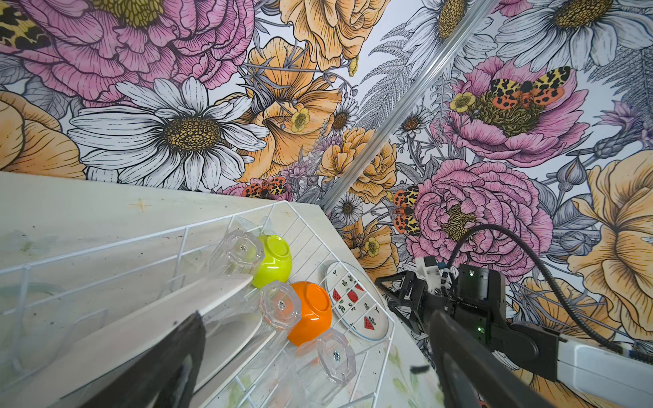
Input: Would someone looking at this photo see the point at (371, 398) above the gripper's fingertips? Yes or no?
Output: No
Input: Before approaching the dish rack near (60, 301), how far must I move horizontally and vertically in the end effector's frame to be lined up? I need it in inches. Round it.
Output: Left: 12 inches / down: 6 inches
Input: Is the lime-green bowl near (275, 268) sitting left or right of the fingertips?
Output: Left
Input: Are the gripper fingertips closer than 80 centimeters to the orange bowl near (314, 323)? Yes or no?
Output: Yes
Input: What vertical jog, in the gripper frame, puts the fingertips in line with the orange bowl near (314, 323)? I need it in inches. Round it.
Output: Down: 10 inches
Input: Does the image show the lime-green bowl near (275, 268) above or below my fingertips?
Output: Above
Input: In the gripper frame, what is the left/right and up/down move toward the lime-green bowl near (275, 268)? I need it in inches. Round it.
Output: Left: 3 inches / down: 8 inches
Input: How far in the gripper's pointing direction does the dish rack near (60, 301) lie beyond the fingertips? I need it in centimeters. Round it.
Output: 13 centimeters
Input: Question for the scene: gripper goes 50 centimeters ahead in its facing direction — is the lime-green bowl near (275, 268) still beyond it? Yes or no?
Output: No
